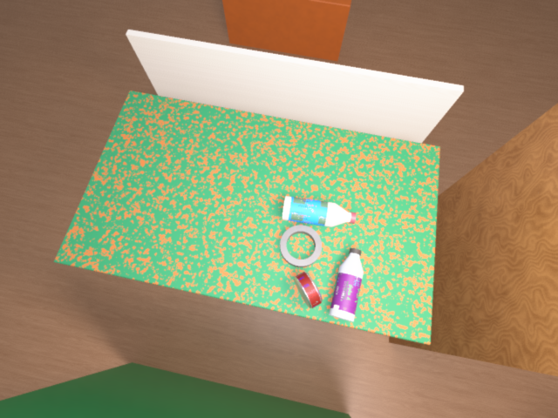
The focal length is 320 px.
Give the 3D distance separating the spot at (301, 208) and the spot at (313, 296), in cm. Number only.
22
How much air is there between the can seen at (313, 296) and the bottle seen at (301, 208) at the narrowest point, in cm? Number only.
13
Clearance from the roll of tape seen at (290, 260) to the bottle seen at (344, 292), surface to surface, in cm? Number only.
6
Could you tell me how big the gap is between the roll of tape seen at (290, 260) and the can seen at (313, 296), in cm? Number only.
2
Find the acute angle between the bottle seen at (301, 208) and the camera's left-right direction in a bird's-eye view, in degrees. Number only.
9
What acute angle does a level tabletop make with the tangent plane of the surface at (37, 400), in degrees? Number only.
90
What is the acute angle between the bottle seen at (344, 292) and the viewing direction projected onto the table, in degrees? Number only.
15
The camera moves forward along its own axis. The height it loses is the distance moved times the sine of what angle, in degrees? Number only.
71
